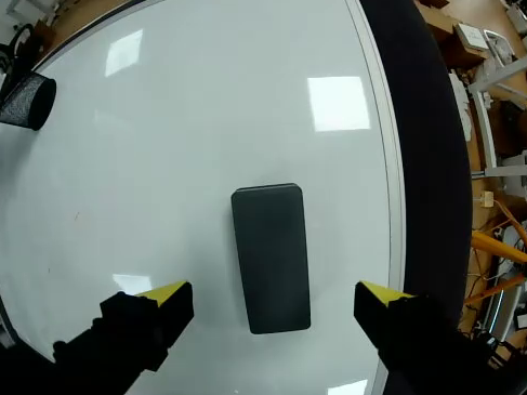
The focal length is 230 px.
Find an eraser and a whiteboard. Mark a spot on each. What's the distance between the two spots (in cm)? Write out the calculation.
Eraser: pixel (272, 258), depth ≈ 14.9 cm
Whiteboard: pixel (213, 106), depth ≈ 18.1 cm
Difference in the image plane ≈ 13.0 cm
Depth difference = 18.1 - 14.9 = 3.2 cm
Total distance = √(difference in the image plane² + depth difference²) = √(13.0² + 3.2²) = 13.4 cm
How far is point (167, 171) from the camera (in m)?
0.19
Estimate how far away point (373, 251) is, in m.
0.18
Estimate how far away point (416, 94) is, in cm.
17.3
